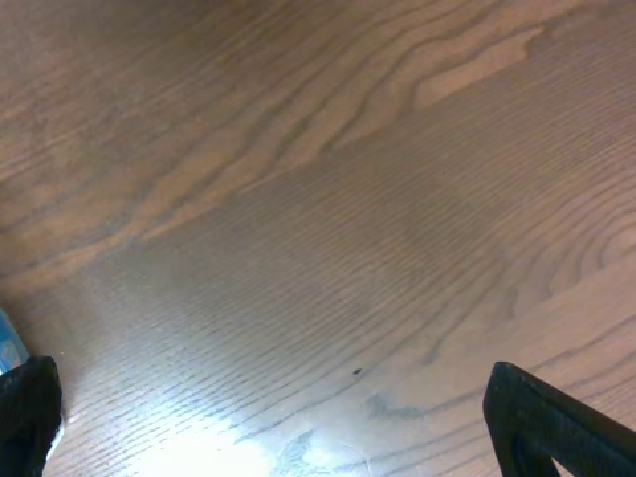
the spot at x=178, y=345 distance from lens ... 0.30 meters
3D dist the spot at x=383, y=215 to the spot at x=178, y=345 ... 0.18 meters
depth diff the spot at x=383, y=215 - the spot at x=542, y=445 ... 0.25 meters
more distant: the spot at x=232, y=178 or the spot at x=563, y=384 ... the spot at x=563, y=384
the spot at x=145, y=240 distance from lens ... 0.29 meters
